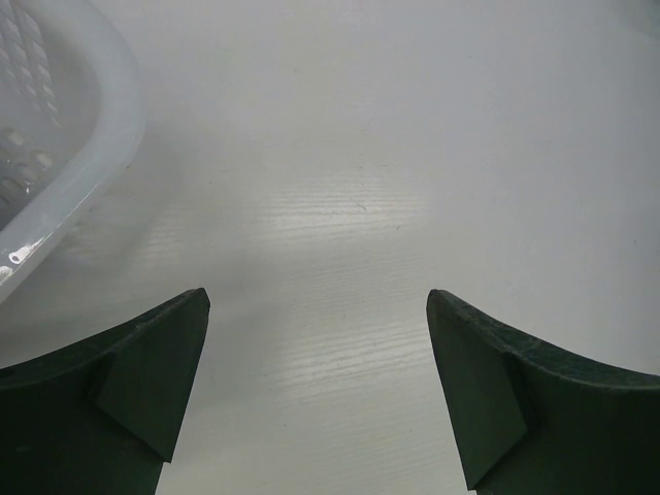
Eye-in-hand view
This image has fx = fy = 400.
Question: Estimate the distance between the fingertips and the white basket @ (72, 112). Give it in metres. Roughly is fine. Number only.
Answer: 0.13

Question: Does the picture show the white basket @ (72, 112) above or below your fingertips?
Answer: above

